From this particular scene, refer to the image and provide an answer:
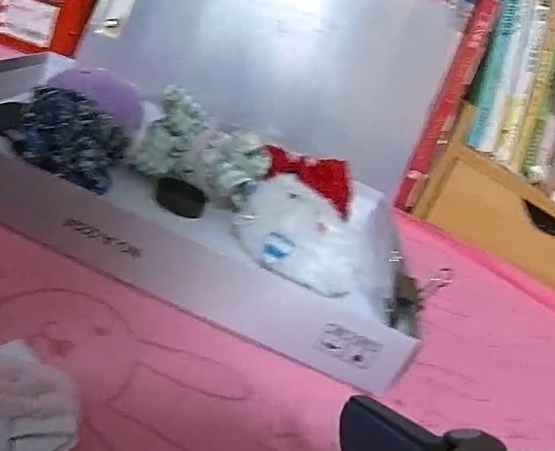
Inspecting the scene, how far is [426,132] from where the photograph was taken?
54.0cm

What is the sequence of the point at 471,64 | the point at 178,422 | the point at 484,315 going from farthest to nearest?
the point at 471,64 > the point at 484,315 > the point at 178,422

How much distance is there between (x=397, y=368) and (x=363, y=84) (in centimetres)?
32.8

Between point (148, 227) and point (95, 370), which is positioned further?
point (148, 227)

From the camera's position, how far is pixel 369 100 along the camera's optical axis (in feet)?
1.744

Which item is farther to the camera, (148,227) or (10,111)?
(10,111)

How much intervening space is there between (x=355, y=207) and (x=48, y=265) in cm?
27.2

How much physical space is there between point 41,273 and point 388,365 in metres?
0.163

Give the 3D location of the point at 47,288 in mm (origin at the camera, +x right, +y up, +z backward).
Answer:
(-96, -26, -234)

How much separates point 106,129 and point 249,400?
0.621 ft

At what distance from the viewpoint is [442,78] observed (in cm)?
53.2

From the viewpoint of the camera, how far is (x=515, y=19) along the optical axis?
1.803 feet

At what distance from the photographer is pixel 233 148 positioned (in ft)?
1.210

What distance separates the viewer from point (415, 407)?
0.935 ft

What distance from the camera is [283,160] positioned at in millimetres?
407

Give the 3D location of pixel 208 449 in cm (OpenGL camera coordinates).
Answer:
(-2.2, -7.9, -19.6)

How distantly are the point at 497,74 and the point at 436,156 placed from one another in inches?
4.79

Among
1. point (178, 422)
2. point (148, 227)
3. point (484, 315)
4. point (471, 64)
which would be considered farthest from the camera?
point (471, 64)

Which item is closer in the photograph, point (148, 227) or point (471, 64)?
point (148, 227)

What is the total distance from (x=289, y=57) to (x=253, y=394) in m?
0.365

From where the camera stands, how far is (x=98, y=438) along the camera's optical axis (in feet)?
0.583

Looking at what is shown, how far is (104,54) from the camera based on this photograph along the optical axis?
505 millimetres

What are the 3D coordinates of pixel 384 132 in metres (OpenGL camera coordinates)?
(0.100, 0.085, -0.533)
